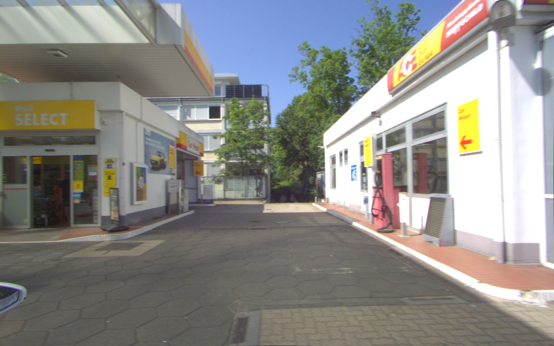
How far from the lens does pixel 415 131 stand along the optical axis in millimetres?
7356

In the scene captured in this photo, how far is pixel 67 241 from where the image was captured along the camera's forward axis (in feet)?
24.0

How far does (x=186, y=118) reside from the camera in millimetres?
26957

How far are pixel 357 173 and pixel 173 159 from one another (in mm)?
8362

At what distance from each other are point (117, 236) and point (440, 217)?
304 inches

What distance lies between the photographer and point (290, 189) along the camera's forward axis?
128 ft

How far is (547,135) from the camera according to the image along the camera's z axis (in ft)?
14.0

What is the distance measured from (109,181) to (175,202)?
4917 millimetres

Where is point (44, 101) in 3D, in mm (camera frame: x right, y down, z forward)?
(-6780, -2145, 8227)

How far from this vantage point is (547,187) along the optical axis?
4.25 meters

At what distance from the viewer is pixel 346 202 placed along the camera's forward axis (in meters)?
13.9

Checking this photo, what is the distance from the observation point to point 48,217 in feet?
29.5

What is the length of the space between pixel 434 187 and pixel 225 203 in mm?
13349

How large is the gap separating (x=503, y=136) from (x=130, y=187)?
9.69 meters

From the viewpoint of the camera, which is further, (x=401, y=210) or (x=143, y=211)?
(x=143, y=211)

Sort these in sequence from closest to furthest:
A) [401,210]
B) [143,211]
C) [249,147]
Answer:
[401,210], [143,211], [249,147]

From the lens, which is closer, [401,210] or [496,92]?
[496,92]

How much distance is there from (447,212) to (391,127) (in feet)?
12.0

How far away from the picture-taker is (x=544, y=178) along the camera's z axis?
4.29 meters

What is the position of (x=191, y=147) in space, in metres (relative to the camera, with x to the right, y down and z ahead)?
(-4.74, -1.63, 15.68)

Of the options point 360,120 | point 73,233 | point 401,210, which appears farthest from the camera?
point 360,120

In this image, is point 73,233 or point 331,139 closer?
point 73,233

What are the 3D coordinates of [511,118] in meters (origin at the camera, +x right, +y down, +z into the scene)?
(3.60, -0.88, 4.36)
